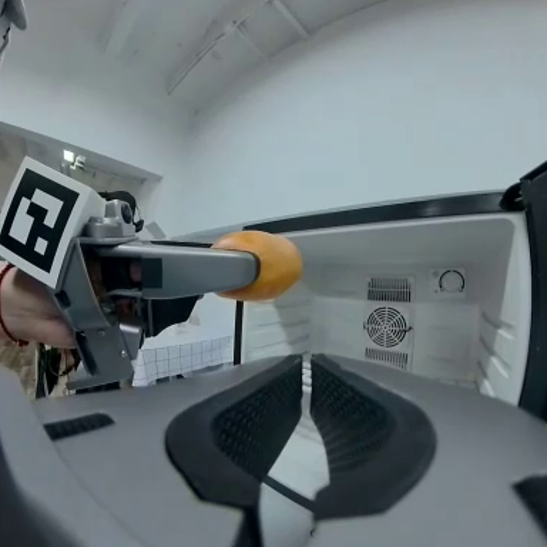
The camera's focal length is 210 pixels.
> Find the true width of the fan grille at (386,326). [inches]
About 3.2 inches.
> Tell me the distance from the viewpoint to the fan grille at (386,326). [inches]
About 15.9 inches.
